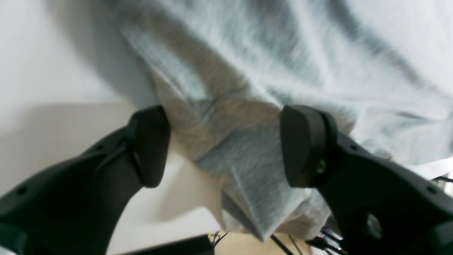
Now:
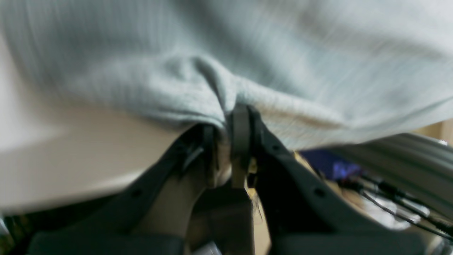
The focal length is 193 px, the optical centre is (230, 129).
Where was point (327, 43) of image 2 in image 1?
hidden
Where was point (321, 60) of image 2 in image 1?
hidden
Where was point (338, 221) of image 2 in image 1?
on the gripper
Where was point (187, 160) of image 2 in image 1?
on the gripper
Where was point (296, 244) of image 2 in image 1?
on the gripper
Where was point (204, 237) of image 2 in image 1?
out of view
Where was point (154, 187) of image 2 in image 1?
on the gripper
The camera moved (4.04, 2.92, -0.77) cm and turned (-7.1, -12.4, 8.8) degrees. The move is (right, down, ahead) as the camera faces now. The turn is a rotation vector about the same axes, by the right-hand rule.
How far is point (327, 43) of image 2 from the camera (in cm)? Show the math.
In image 1: hidden, so can't triangulate
Depth ≈ 13.9 cm
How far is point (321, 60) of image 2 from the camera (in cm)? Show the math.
In image 1: hidden, so can't triangulate
Depth ≈ 14.1 cm
